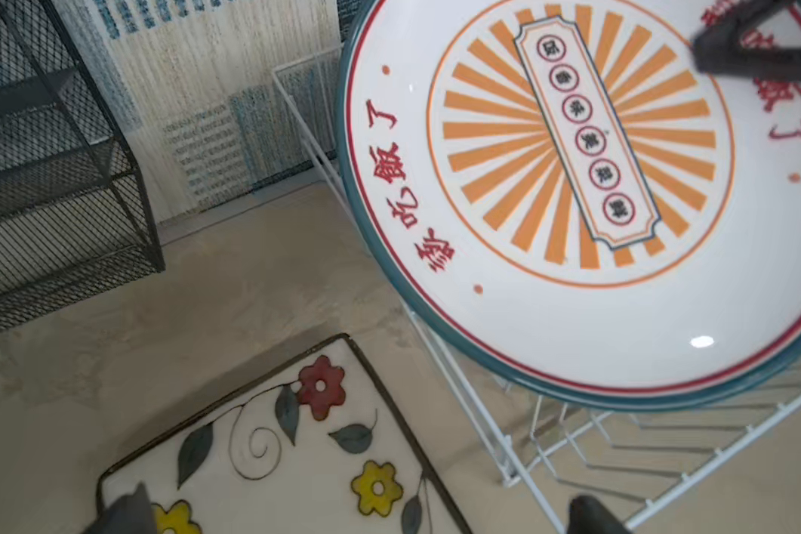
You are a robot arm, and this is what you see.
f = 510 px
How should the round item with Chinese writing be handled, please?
Grip the rim gently and avoid dropping it.

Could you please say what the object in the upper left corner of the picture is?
A black metal mesh organizer

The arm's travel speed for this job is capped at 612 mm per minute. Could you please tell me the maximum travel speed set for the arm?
612 mm per minute

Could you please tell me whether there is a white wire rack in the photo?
Yes, there is a white wire rack in the photo.

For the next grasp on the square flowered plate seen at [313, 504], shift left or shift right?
left

